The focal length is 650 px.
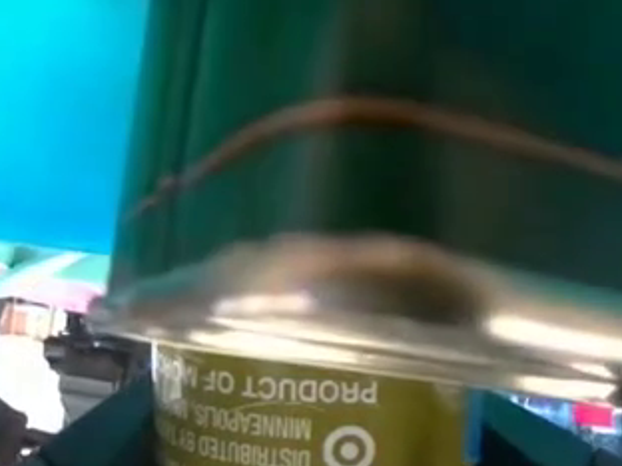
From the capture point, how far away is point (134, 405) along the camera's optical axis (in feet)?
0.279

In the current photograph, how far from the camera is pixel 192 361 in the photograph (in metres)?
0.072

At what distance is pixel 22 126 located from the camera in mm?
133

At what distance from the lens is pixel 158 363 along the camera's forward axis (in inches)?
3.06

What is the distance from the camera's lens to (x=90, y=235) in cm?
13.1

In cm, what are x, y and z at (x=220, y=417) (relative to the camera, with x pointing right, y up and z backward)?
(-1.0, -2.1, -7.0)

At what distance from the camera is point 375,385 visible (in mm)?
70

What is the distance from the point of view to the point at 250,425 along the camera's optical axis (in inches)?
2.71

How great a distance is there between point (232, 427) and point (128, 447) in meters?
0.013

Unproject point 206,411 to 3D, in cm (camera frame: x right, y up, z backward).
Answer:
(-1.2, -2.0, -7.1)

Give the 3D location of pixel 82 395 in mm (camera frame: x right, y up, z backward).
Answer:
(-248, -176, -667)

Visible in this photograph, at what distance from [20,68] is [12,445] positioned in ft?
1.017

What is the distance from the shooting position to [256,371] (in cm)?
6.9

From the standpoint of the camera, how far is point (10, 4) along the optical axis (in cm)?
13.7
